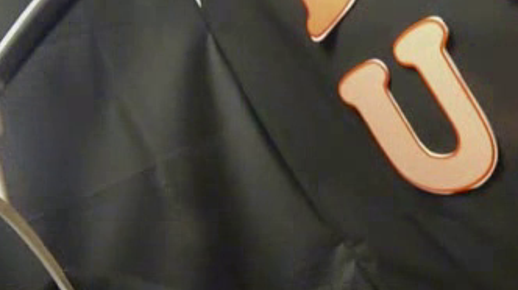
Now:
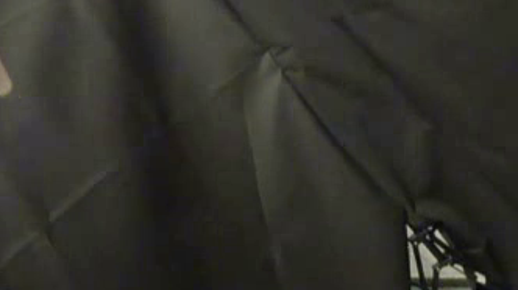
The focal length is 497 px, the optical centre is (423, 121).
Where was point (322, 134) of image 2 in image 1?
out of view
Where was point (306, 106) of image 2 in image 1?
out of view
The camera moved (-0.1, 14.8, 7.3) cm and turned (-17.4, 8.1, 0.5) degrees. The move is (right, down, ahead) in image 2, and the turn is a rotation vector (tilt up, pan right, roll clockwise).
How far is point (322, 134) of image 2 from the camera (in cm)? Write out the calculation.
In image 1: out of view, so can't triangulate
Depth by eye ≈ 111.8 cm
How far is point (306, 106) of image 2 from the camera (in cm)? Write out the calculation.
In image 1: out of view, so can't triangulate
Depth by eye ≈ 110.6 cm
